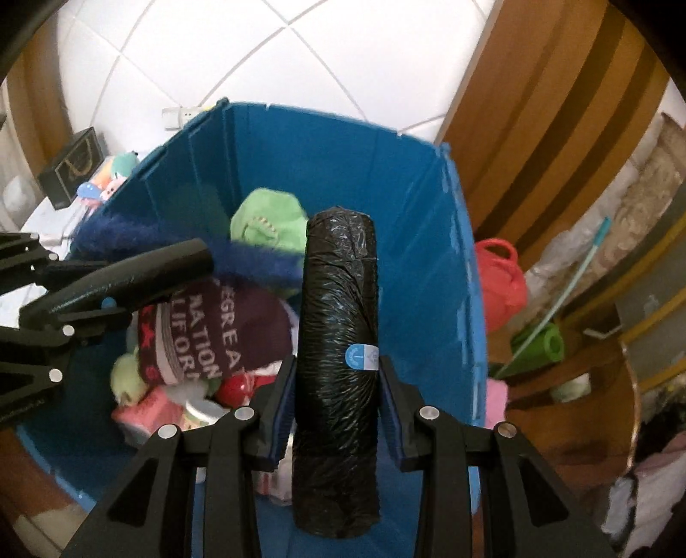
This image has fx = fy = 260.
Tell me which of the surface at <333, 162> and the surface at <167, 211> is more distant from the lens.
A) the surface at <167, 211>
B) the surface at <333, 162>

B

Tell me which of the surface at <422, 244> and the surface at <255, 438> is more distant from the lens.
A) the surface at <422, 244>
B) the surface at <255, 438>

A

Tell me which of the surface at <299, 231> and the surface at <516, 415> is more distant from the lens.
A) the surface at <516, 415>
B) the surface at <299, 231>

A

